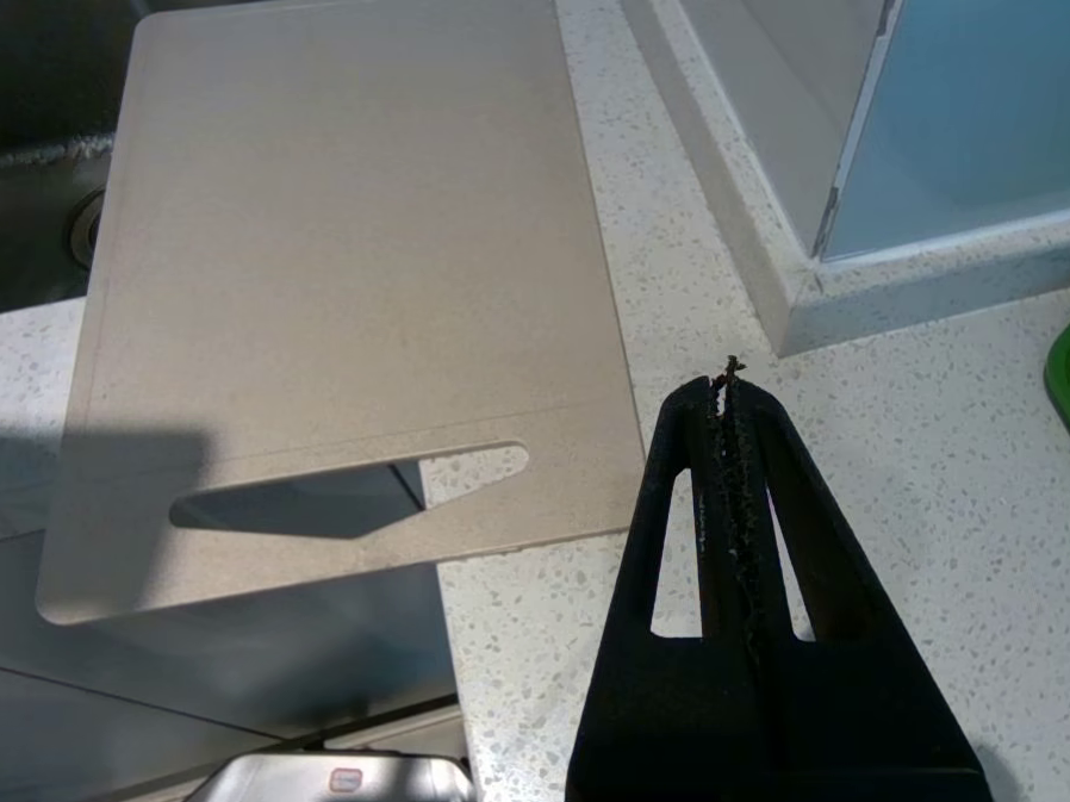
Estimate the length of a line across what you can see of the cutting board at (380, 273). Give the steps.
True span ≈ 24.7 cm
Edges: (83, 324), (598, 237)
Span in pixels = √((598 - 83)² + (324 - 237)²) = 522 px
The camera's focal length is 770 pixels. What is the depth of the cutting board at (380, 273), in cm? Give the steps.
Distance from the camera = focal length × true span / span in pixels = 770 × 24.7 / 522 = 36.4 cm
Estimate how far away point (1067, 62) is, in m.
0.269
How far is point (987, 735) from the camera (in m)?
0.289
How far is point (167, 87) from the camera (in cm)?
42.5
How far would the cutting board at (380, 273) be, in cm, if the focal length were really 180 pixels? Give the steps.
Distance from the camera = focal length × true span / span in pixels = 180 × 24.7 / 522 = 8.5 cm
